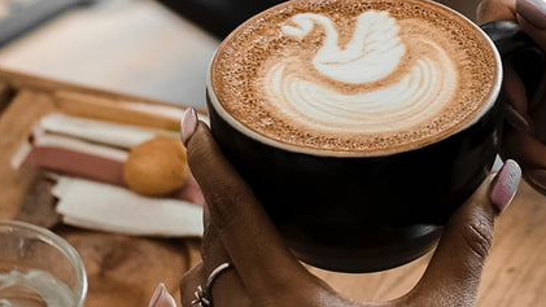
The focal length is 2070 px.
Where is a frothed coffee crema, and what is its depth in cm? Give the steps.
Position in the image: (357, 74)
Endpoints: (212, 77), (499, 70)
Apparent size = sqrt((499 - 212)^2 + (77 - 70)^2) = 287 px
Real size: about 9.9 cm
Depth = focal length * real size / apparent size = 2070 * 9.9 / 287 = 71.4 cm
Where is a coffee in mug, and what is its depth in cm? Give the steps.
Position in the image: (358, 122)
Endpoints: (210, 108), (498, 134)
Apparent size = sqrt((498 - 210)^2 + (134 - 108)^2) = 289 px
Real size: about 9.7 cm
Depth = focal length * real size / apparent size = 2070 * 9.7 / 289 = 69.5 cm
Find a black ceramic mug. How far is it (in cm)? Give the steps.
Position in the image: (375, 183)
Endpoints: (267, 211), (544, 71)
Apparent size = sqrt((544 - 267)^2 + (211 - 71)^2) = 310 px
Real size: about 10.2 cm
Depth = focal length * real size / apparent size = 2070 * 10.2 / 310 = 68.1 cm
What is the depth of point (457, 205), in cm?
70.1
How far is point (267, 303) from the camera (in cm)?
67.2
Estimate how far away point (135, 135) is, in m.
0.86
